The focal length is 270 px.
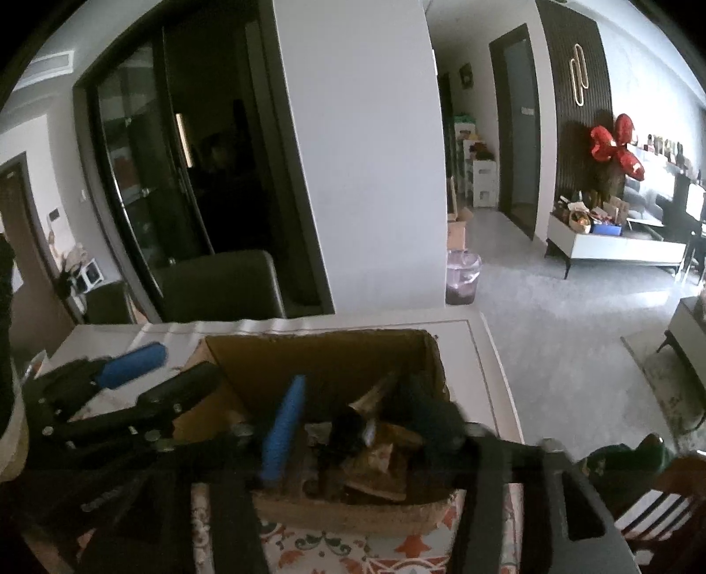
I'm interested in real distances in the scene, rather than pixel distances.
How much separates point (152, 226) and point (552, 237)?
288.9cm

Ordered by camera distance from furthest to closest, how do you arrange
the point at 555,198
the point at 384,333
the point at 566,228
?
the point at 555,198 > the point at 566,228 > the point at 384,333

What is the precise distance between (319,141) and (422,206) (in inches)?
20.22

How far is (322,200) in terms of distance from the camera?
111.2cm

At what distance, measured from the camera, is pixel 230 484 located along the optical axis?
0.173 ft

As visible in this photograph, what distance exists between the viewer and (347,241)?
122.9 cm

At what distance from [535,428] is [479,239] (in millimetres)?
1813

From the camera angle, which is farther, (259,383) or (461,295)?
(461,295)

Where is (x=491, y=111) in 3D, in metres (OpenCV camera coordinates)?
(1.552, -2.240, 2.283)

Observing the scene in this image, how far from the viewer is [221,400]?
26.6 centimetres

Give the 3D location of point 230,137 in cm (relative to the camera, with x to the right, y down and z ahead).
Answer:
(-65.2, -85.6, 109.6)

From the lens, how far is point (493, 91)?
2035 mm

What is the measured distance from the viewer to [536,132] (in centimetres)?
157.6

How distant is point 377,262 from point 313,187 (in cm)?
45.8

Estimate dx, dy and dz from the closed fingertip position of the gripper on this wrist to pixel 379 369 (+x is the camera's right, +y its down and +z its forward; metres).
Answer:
(0.019, 0.024, 0.117)

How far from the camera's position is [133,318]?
24.05 inches

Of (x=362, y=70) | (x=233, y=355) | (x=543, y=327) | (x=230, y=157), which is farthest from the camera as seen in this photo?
(x=543, y=327)

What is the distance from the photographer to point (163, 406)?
0.297 ft

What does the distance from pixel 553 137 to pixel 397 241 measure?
1634 mm

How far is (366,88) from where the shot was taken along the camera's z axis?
81.1 centimetres

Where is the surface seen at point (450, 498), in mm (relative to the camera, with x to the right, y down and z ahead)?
(48, 100, 108)

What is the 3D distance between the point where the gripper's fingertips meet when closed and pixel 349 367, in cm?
12.2

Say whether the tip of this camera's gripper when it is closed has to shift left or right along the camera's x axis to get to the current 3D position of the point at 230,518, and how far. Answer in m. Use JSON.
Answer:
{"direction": "left", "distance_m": 0.030}

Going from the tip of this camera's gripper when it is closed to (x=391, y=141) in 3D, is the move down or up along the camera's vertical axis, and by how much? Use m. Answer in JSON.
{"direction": "up", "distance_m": 0.682}

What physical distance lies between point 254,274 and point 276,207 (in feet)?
3.05

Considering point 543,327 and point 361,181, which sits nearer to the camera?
point 361,181

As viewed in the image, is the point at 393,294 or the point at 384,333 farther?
the point at 393,294
